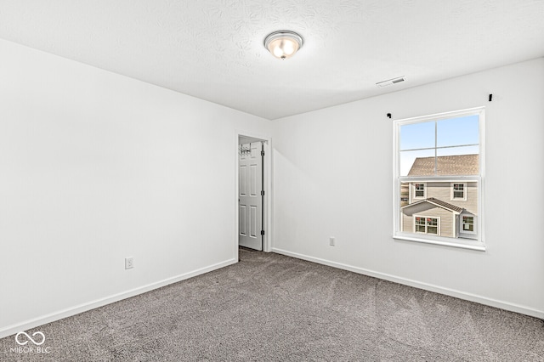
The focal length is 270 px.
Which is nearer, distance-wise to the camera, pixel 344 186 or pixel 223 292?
pixel 223 292

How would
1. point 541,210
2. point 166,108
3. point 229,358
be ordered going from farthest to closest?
point 166,108 → point 541,210 → point 229,358

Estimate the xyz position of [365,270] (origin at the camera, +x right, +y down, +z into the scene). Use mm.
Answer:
(1277, 1230, 3740)

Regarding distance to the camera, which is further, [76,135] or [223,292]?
[223,292]

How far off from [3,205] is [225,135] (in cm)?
255

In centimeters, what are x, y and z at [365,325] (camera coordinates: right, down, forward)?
(83, 128, 243)

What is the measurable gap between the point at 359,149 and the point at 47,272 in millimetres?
3732

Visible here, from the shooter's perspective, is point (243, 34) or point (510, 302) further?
point (510, 302)

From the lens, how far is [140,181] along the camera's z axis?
3119 mm

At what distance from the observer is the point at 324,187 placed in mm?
4199

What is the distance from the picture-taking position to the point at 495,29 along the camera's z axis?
2.07 m

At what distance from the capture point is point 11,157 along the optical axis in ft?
7.45

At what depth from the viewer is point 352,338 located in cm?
222

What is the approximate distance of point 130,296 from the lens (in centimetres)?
299

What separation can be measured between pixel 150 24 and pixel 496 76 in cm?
327

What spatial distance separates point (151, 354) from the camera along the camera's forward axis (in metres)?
2.00

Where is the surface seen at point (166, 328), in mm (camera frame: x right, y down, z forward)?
(-913, 1273, 2354)

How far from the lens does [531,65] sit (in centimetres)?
260

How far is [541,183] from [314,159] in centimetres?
258

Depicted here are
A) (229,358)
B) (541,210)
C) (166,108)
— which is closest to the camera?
(229,358)

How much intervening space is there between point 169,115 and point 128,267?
183 centimetres

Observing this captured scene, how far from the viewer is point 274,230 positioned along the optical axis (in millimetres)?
4895

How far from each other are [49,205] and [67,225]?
9.5 inches
